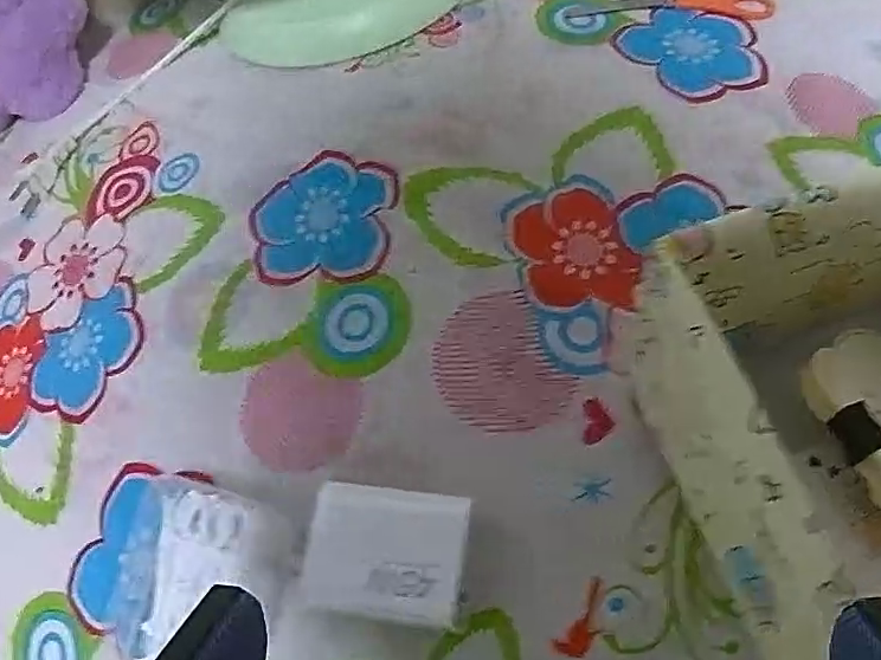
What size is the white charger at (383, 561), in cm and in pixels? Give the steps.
Physical size: about 4.5 cm
Opposite edges: (376, 618), (393, 490)
Apparent size = sqrt((393 - 376)^2 + (618 - 490)^2) = 129 px
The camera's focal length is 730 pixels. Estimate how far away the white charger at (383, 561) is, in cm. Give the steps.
Depth = focal length * physical size / apparent size = 730 * 4.5 / 129 = 25.5 cm
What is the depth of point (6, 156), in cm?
38.3
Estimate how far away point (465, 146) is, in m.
0.347
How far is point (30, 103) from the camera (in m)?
0.376
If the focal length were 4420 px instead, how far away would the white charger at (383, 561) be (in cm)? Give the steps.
Depth = focal length * physical size / apparent size = 4420 * 4.5 / 129 = 154.2 cm
